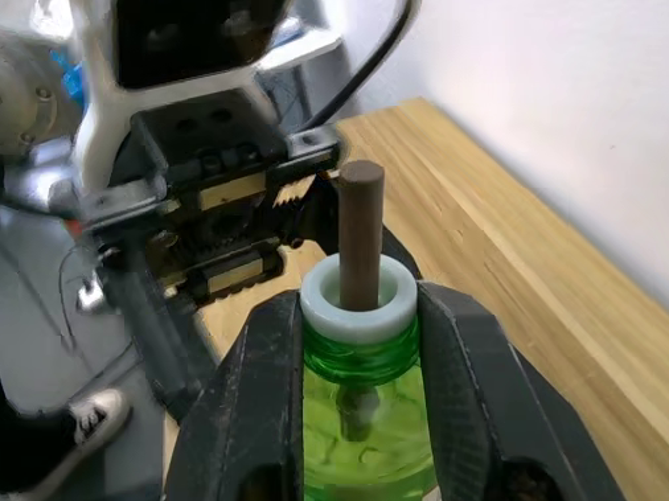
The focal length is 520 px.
What's the camera's distance to the spot at x=380, y=339? Reply in plain English.
It's 8.9 centimeters away.
How much distance separates the camera from the spot at x=626, y=176? Reply in plain English.
31.3 centimeters.
distance from camera to the spot at x=180, y=288? Reply in plain English.
15.2 centimeters or so.
how far away is the brown wick at x=357, y=234 from the camera in this shot
Reply in plain English.
It's 8.6 centimeters away.
Distance from the brown wick at x=357, y=234 to the spot at x=380, y=339? Reply in plain English.
approx 1.9 centimeters
Along the viewing direction, how far away is the spot at x=138, y=283? Reply in plain English.
12.0 centimeters.
